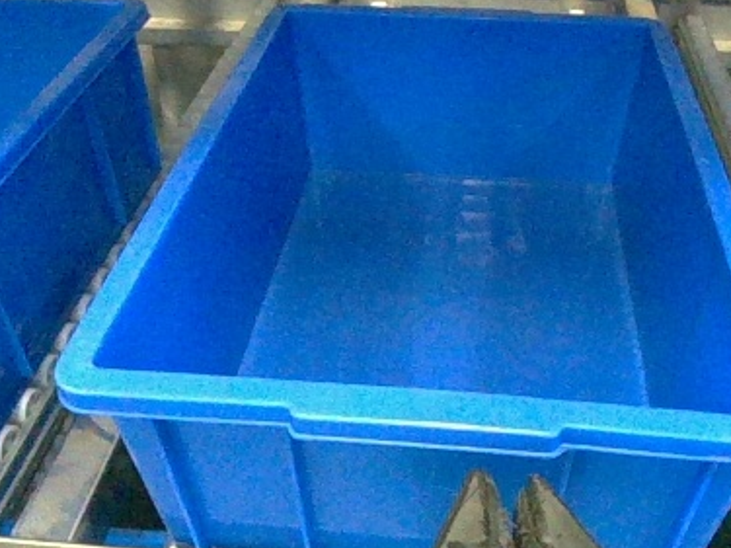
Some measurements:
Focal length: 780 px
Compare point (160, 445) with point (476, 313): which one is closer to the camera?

Point (160, 445).

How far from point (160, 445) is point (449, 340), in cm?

Approximately 29.2 cm.

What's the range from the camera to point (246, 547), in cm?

Approximately 46.0 cm.

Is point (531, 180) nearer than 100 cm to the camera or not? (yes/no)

Yes.

